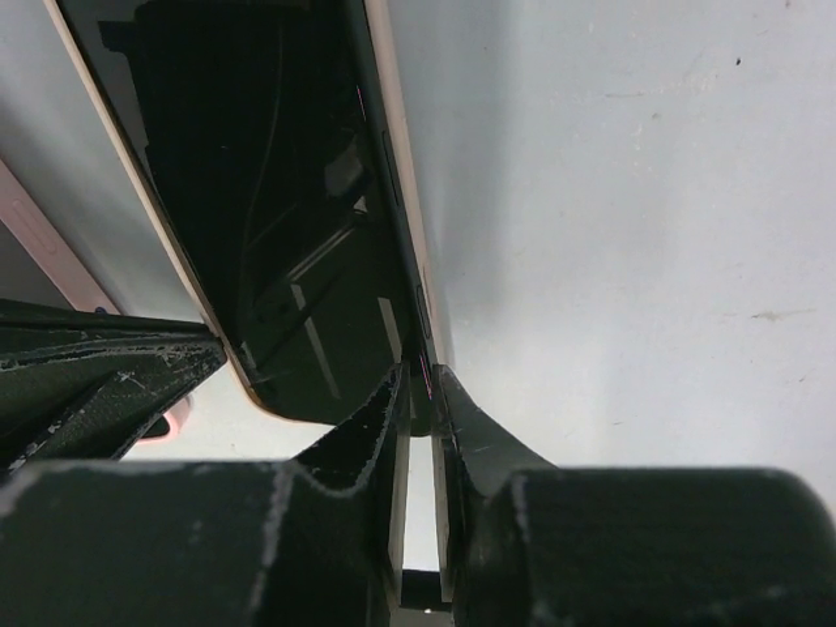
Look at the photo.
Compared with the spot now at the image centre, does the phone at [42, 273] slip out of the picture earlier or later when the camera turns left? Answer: Later.
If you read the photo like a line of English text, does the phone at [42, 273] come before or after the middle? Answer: Before.
